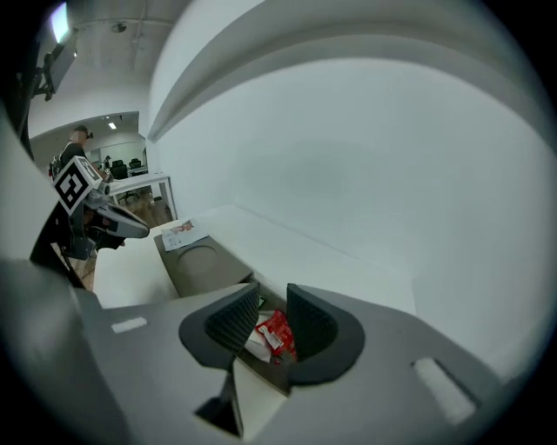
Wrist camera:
Operator: Is the surface at 209,224 more in the foreground than the red packet at 277,332? Answer yes or no.
Robot: no
Operator: How far from the surface at 190,200 is the red packet at 277,332 in metres? Just the number.
Robot: 1.286
Operator: Of the surface at 297,221 and the surface at 244,334, which sits deeper in the scene?
Robot: surface at 297,221
Operator: What's the z-distance of the surface at 291,210 from the camera in metres? Just the number.
Robot: 0.456
Operator: Looking at this photo, what's the depth of the surface at 152,219 in metres? Just the number.
Robot: 1.803
Operator: What distance separates the surface at 343,107 from the camera in metres? Just the number.
Robot: 0.254
Operator: Please estimate how far the surface at 343,107 lies from the surface at 209,224. Give it in metres. Just the number.
Robot: 0.565
Operator: What depth would a depth sensor at the camera report for the surface at 190,200 in metres? Just the number.
Robot: 1.104
